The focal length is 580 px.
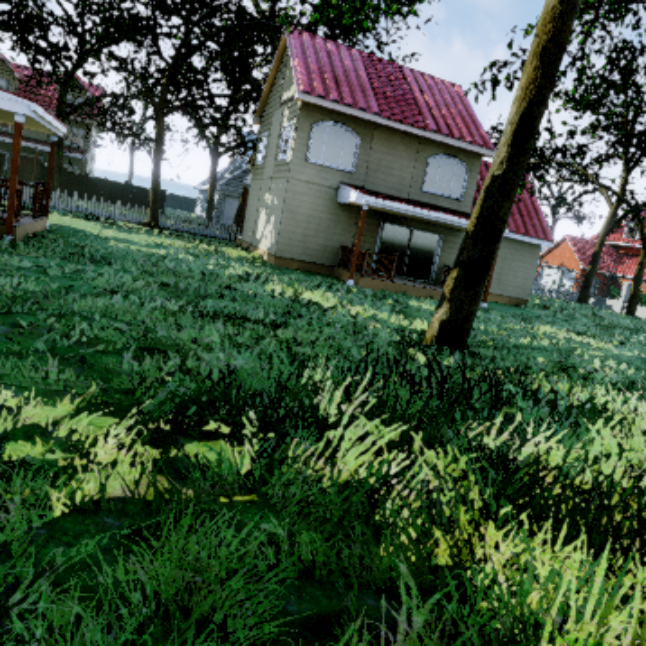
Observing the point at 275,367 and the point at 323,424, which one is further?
the point at 275,367

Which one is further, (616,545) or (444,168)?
(444,168)

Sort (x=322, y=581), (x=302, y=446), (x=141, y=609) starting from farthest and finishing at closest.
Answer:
(x=302, y=446) → (x=322, y=581) → (x=141, y=609)

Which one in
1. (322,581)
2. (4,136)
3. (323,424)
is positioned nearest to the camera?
(322,581)

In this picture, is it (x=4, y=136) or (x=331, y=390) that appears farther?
(x=4, y=136)

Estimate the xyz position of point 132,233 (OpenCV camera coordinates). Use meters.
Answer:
(-7.42, -3.53, 24.00)

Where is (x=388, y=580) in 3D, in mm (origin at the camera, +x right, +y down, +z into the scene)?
(377, 1432, 3151)

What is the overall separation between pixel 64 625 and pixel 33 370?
347 centimetres

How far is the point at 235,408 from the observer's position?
5.34 meters

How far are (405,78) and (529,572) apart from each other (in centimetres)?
2569

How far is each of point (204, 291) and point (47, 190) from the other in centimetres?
1048

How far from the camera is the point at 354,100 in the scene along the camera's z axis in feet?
73.1

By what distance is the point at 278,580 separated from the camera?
301cm

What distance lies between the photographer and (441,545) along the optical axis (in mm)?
3413

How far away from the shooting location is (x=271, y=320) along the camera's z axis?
33.3 feet

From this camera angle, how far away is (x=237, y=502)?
3.74 m

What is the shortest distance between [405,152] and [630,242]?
38.8m

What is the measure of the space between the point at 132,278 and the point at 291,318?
3816 millimetres

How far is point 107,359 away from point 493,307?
65.0ft

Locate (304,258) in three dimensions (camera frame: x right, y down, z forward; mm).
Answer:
(-631, -2499, 22943)

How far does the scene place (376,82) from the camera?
23.8m

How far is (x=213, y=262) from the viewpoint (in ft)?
59.8

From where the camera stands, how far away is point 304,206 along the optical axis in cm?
2253
